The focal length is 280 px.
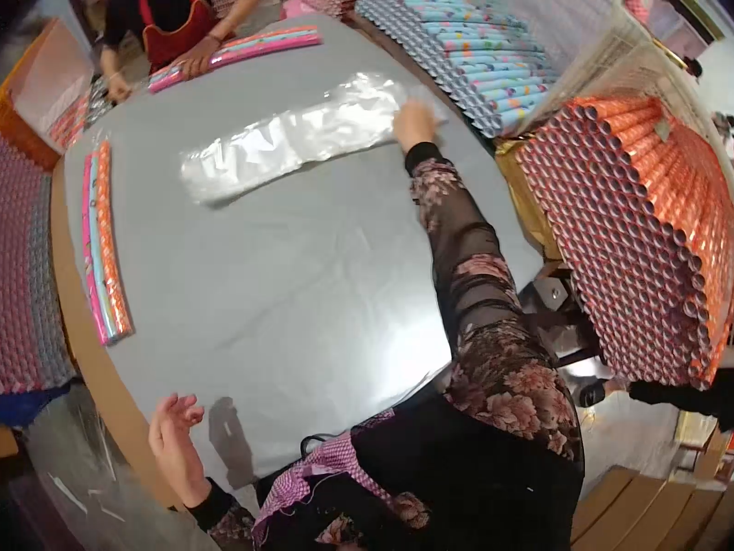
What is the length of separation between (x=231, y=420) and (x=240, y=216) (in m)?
0.338

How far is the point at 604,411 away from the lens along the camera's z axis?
0.888 meters

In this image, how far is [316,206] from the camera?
459mm

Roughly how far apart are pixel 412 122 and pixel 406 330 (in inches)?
13.80

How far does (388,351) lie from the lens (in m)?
0.451

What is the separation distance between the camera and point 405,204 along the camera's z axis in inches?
19.26

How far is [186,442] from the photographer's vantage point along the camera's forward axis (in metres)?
0.281

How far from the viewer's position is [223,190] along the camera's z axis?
0.427 metres

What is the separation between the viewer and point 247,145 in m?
0.448

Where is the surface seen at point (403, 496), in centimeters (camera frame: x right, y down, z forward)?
(2.1, 13.9, 13.7)

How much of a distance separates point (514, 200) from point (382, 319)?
1.160ft

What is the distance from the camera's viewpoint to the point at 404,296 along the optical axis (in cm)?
47.0

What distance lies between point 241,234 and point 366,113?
12.77 inches

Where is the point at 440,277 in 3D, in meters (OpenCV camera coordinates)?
(0.086, 0.002, 0.324)

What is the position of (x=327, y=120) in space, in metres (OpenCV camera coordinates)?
(-0.078, -0.298, 0.485)

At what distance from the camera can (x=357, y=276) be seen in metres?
0.457

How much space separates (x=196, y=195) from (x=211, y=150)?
0.110 m
